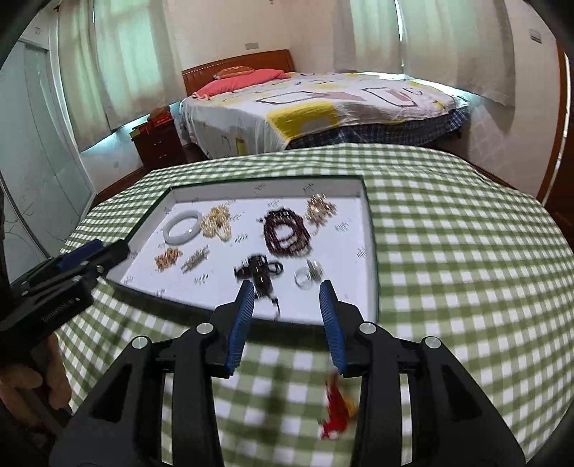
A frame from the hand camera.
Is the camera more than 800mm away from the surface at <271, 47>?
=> Yep.
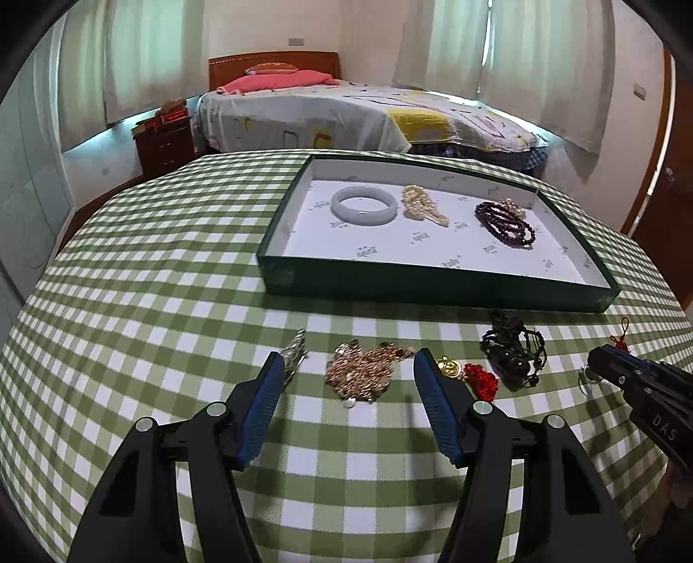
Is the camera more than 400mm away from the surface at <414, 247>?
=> Nope.
